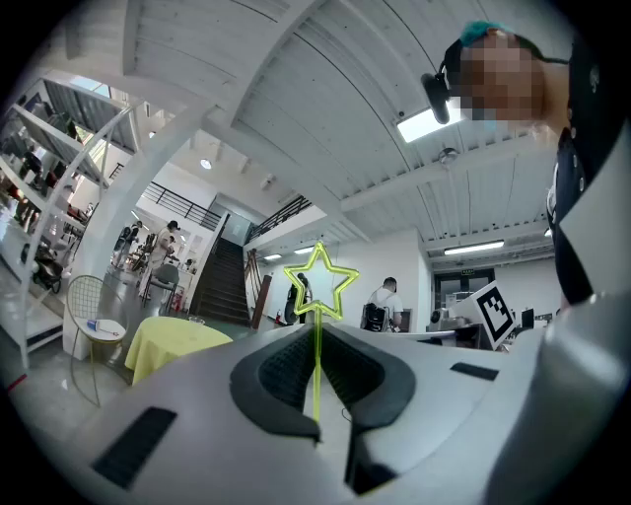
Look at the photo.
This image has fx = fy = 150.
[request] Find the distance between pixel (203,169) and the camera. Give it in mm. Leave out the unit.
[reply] 5474
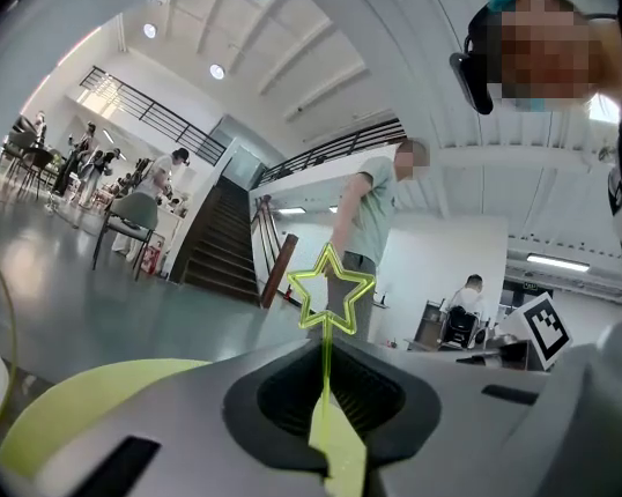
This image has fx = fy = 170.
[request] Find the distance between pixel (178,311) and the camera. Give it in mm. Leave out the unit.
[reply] 1278
